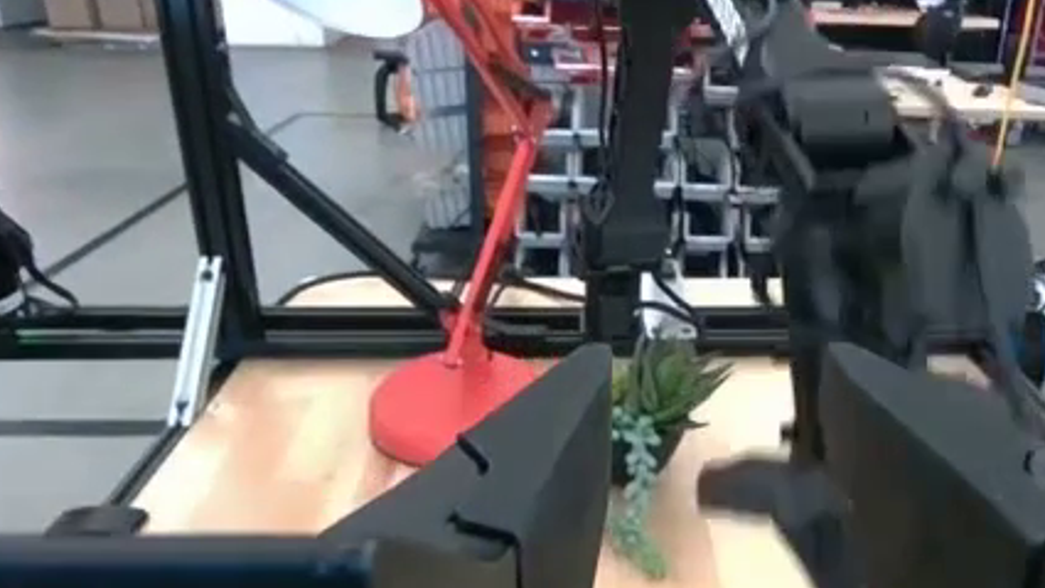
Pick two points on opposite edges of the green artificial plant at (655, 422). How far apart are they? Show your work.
Actual size ≈ 15.1 cm
Opposite edges: (615, 549), (682, 341)
Apparent size = √((682 − 615)² + (549 − 341)²) = 219 px
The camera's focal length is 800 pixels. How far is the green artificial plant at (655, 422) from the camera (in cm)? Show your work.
Depth = focal length × actual size ÷ apparent size = 800 × 15.1 ÷ 219 = 55.2 cm
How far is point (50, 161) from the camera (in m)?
3.89
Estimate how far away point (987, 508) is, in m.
0.07
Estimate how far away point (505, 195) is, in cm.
70.2
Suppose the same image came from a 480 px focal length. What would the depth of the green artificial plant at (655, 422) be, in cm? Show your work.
Depth = focal length × actual size ÷ apparent size = 480 × 15.1 ÷ 219 = 33.1 cm
